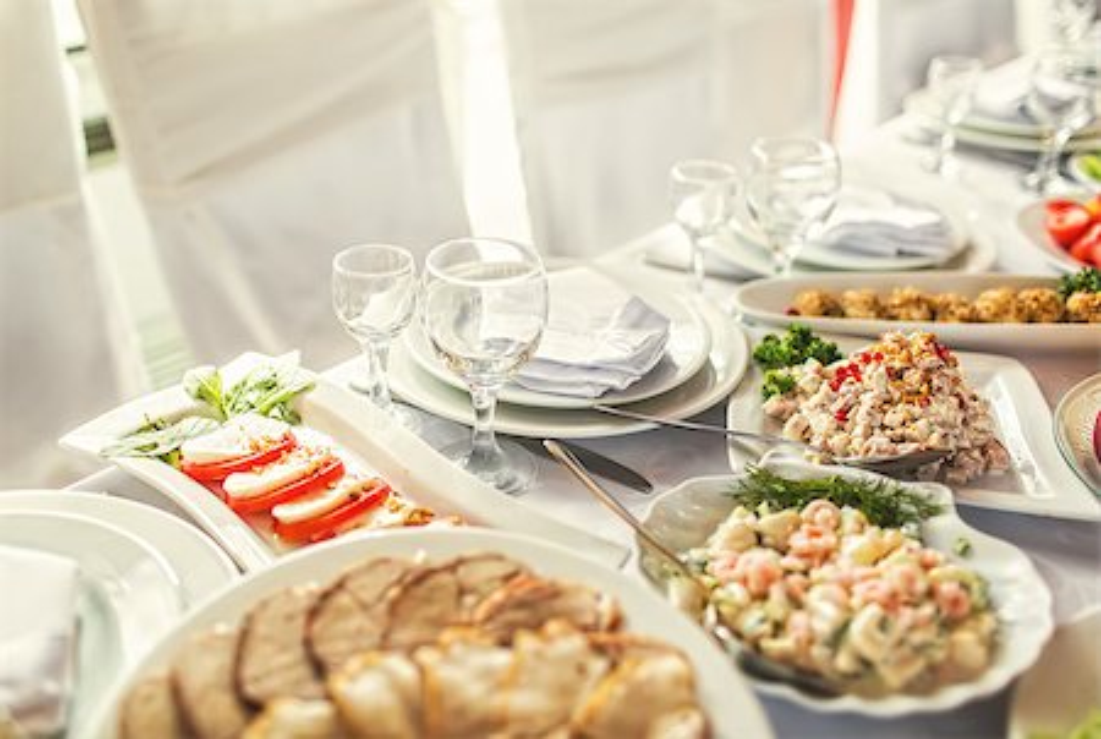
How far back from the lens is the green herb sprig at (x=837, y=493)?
1.27 metres
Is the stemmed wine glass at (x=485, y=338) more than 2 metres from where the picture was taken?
nope
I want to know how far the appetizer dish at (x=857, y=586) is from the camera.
1.16 metres
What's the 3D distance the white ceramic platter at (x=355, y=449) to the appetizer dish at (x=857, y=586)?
0.37 metres
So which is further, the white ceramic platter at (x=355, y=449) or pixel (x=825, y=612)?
the white ceramic platter at (x=355, y=449)
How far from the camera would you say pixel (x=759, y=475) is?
1.29 metres
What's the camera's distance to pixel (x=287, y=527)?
1.26 metres
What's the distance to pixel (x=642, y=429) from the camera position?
1.39 metres
